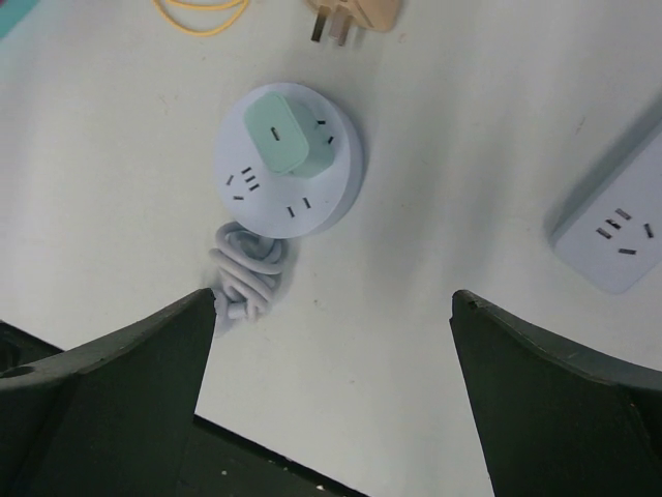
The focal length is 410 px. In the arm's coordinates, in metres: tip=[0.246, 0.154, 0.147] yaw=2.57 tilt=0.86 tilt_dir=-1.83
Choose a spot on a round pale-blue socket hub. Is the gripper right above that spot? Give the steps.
Round pale-blue socket hub: at (300, 197)
Where the gripper would land: (400, 259)
Error right in the picture ≈ -0.059 m
Error up in the picture ≈ 0.042 m
Picture right, in the arm's axes = (cos(yaw), sin(yaw)) = (cos(2.57), sin(2.57)) = (-0.841, 0.541)
Picture up, in the arm's axes = (-sin(yaw), cos(yaw)) = (-0.541, -0.841)
Move = error right * picture right + error up * picture up = -0.059 * (-0.841, 0.541) + 0.042 * (-0.541, -0.841) = (0.027, -0.067) m
Target = tip + move = (0.246, 0.154) + (0.027, -0.067) = (0.273, 0.087) m
Distance to move = sqrt(0.027^2 + (-0.067)^2) = 0.072 m
Lined up (within 0.02 m)? 0.072 >= 0.02, so no
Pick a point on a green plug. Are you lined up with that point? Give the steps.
Green plug: at (276, 135)
Where the gripper would land: (400, 259)
Error right in the picture ≈ -0.052 m
Error up in the picture ≈ 0.073 m
Picture right, in the arm's axes = (cos(yaw), sin(yaw)) = (cos(2.57), sin(2.57)) = (-0.841, 0.541)
Picture up, in the arm's axes = (-sin(yaw), cos(yaw)) = (-0.541, -0.841)
Move = error right * picture right + error up * picture up = -0.052 * (-0.841, 0.541) + 0.073 * (-0.541, -0.841) = (0.004, -0.090) m
Target = tip + move = (0.246, 0.154) + (0.004, -0.090) = (0.250, 0.064) m
Distance to move = sqrt(0.004^2 + (-0.090)^2) = 0.090 m
Lined up (within 0.02 m)? 0.090 >= 0.02, so no
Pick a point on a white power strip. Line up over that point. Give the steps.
White power strip: at (614, 223)
Where the gripper would land: (400, 259)
Error right in the picture ≈ 0.116 m
Error up in the picture ≈ 0.025 m
Picture right, in the arm's axes = (cos(yaw), sin(yaw)) = (cos(2.57), sin(2.57)) = (-0.841, 0.541)
Picture up, in the arm's axes = (-sin(yaw), cos(yaw)) = (-0.541, -0.841)
Move = error right * picture right + error up * picture up = 0.116 * (-0.841, 0.541) + 0.025 * (-0.541, -0.841) = (-0.111, 0.042) m
Target = tip + move = (0.246, 0.154) + (-0.111, 0.042) = (0.135, 0.196) m
Distance to move = sqrt((-0.111)^2 + 0.042^2) = 0.119 m
Lined up before moving (within 0.02 m)? 0.119 >= 0.02, so no
